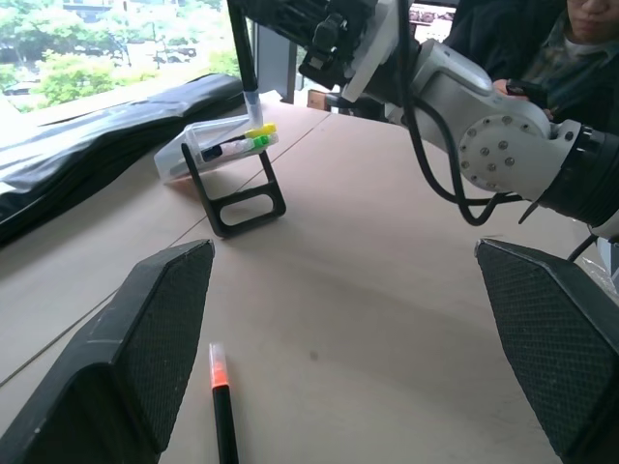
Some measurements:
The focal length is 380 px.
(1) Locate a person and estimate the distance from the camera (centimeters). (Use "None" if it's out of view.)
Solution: (541, 47), 89.6 centimetres
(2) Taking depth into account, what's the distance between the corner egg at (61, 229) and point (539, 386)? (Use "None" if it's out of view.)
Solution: None
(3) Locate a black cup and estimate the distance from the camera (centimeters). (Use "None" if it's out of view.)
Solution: None
